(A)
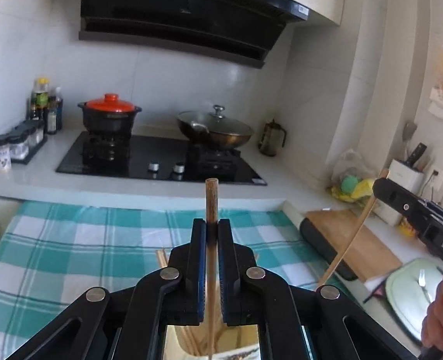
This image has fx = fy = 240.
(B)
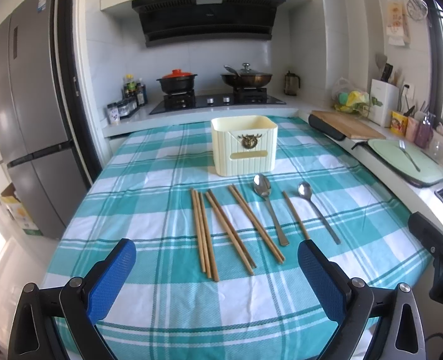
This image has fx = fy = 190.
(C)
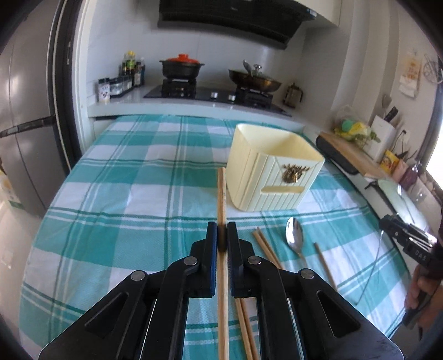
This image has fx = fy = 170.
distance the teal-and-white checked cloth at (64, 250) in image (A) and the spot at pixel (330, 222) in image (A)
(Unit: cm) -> 75.3cm
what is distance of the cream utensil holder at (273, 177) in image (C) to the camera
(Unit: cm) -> 27.1cm
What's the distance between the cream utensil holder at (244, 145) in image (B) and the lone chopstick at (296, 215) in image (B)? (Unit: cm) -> 20.3cm
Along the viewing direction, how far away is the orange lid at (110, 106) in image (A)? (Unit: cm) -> 74.7cm
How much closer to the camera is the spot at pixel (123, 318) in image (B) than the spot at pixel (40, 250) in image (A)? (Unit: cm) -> 21.9cm
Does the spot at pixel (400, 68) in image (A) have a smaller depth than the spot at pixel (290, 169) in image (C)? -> no
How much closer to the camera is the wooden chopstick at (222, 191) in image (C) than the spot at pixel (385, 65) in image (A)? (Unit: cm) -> 63.4cm
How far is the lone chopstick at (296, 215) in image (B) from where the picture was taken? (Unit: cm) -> 37.2cm
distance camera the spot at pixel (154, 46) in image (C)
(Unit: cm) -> 81.4cm
